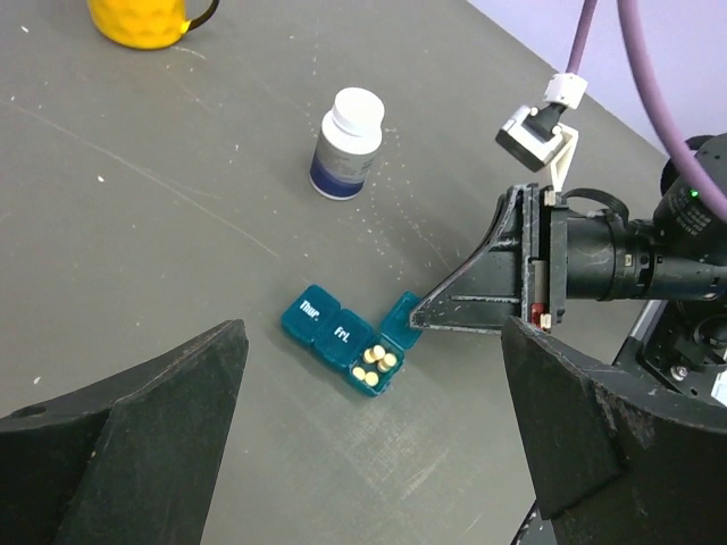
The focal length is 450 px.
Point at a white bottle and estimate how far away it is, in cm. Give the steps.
Pixel: (349, 139)
Edge pixels: (334, 199), (362, 89)
Apparent span = sqrt((362 - 334)^2 + (199 - 89)^2) = 114 px
Physical span: about 9.6 cm
Distance = focal length * physical span / apparent span = 450 * 9.6 / 114 = 37.9 cm
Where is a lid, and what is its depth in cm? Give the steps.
Pixel: (357, 112)
Edge pixels: (334, 105), (382, 118)
Apparent span = sqrt((382 - 334)^2 + (118 - 105)^2) = 50 px
Physical span: about 3.8 cm
Distance = focal length * physical span / apparent span = 450 * 3.8 / 50 = 34.2 cm
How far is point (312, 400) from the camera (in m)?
0.307
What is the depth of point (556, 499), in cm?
10.6
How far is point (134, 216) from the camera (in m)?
0.338
